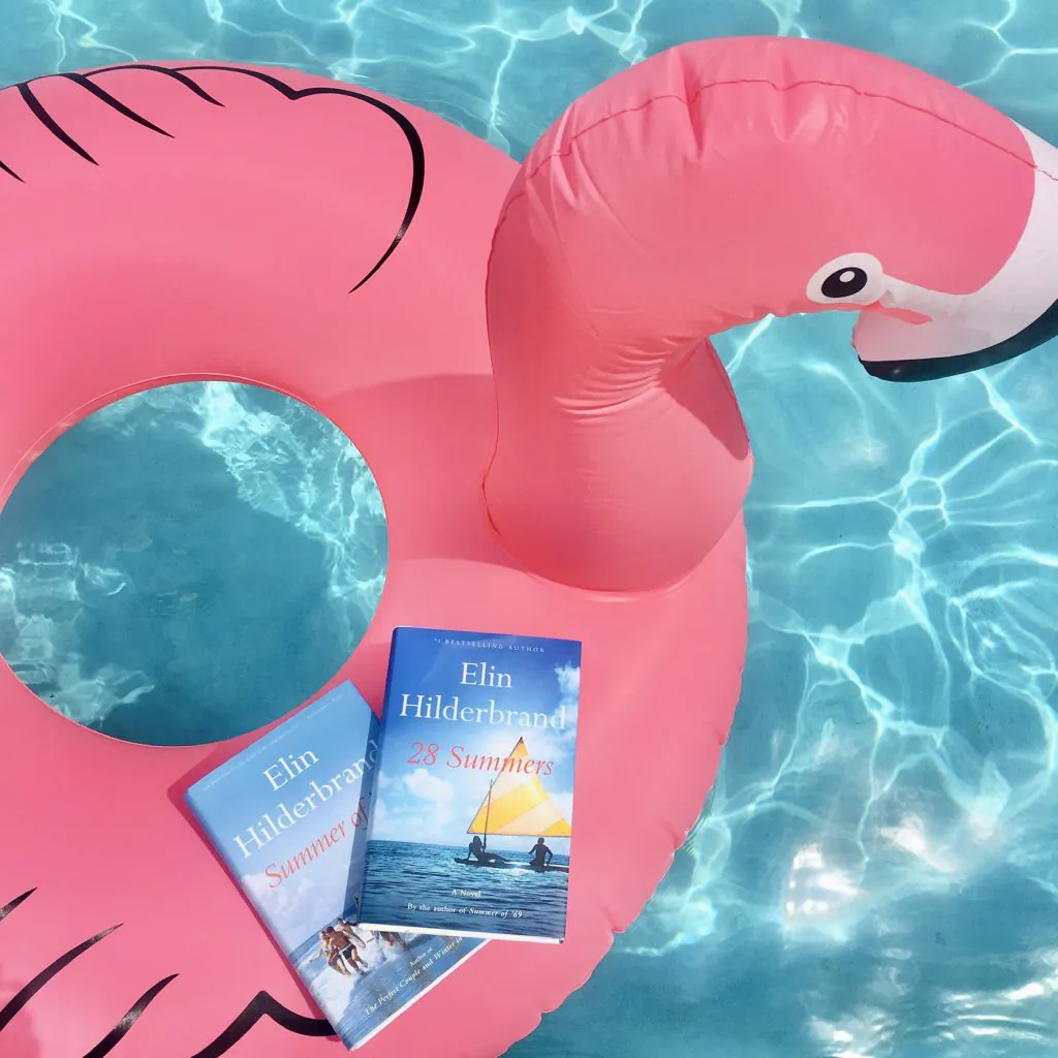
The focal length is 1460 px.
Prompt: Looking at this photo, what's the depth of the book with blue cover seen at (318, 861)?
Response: 44.3 inches

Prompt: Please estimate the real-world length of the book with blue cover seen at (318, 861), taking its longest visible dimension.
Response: 9.6 inches

